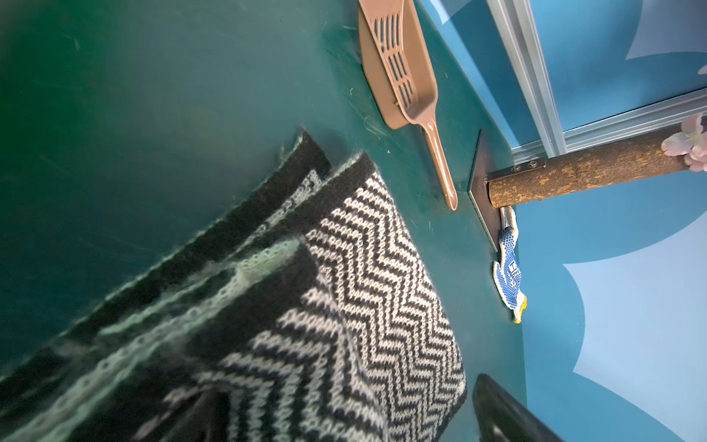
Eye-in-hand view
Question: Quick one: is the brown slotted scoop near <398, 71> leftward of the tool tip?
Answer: No.

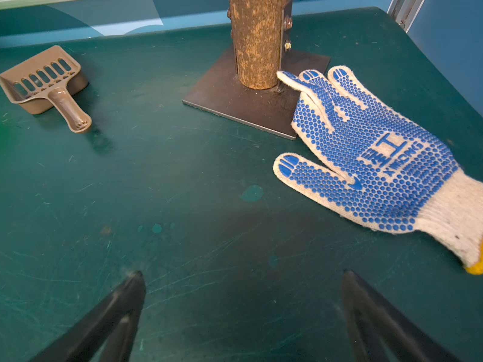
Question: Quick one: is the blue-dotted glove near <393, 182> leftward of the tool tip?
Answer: No.

